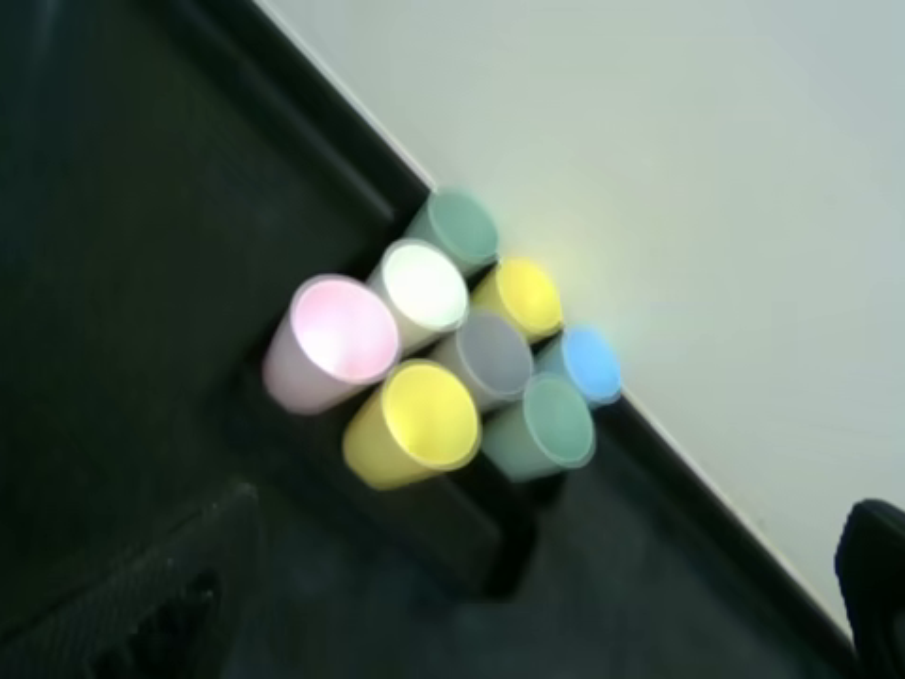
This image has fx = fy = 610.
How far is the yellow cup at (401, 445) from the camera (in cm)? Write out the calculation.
Physical size: about 9.3 cm
Edges: (365, 482), (462, 385)
Size in pixels = sqrt((462 - 365)^2 + (482 - 385)^2) = 137 px
Distance from the camera = focal length * physical size / size in pixels = 610 * 9.3 / 137 = 41.4 cm
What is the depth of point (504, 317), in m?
0.502
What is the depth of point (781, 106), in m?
0.448
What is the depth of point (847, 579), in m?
0.095
